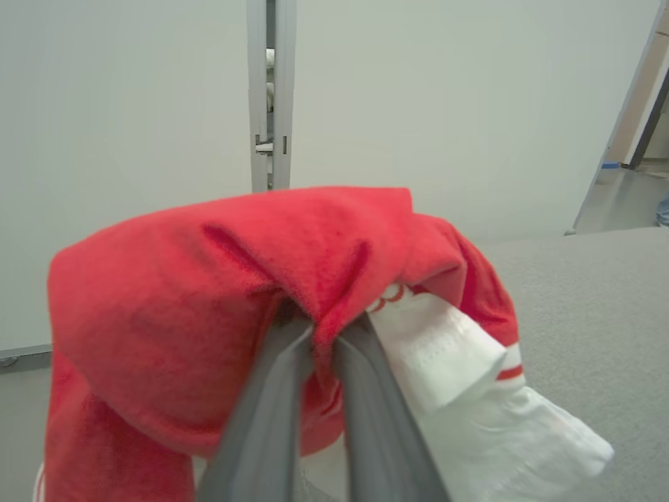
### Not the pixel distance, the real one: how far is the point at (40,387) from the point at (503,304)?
Roughly 88.2 cm

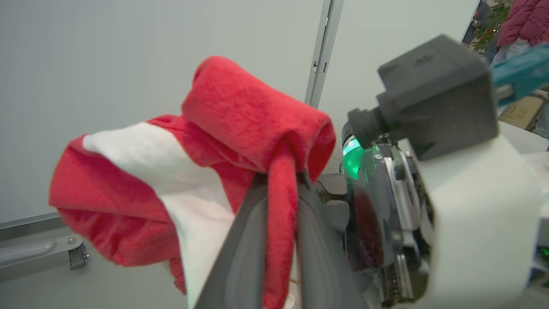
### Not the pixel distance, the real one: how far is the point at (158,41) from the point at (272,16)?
Roughly 30.5 cm

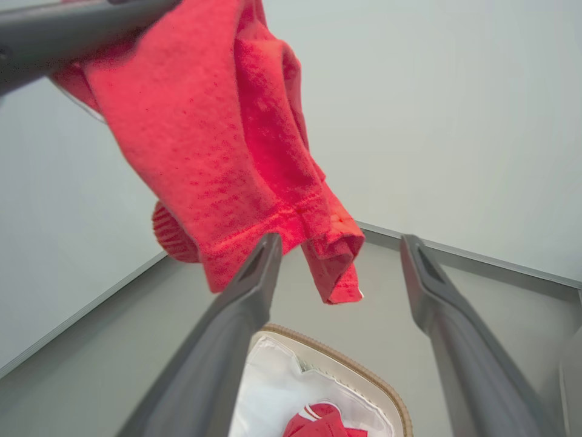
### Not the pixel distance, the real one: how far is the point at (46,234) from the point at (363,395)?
Roughly 58.0 cm

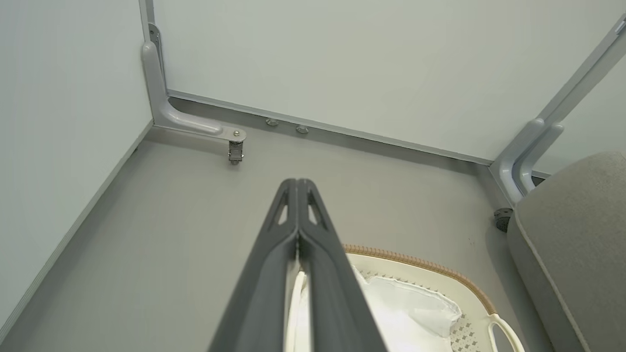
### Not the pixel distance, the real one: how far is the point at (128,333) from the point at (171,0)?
Roughly 62.2 cm

